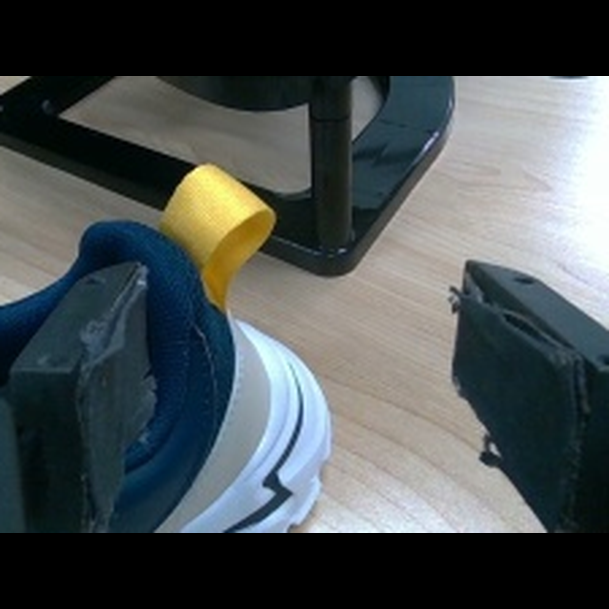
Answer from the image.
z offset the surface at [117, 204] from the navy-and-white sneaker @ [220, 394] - 165 mm
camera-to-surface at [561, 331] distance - 80 mm
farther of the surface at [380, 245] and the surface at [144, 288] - The surface at [380, 245]
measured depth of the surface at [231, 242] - 134 mm
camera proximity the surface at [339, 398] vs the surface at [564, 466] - The surface at [564, 466]
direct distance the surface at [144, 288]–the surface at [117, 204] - 227 mm
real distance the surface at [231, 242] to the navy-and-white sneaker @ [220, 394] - 35 mm
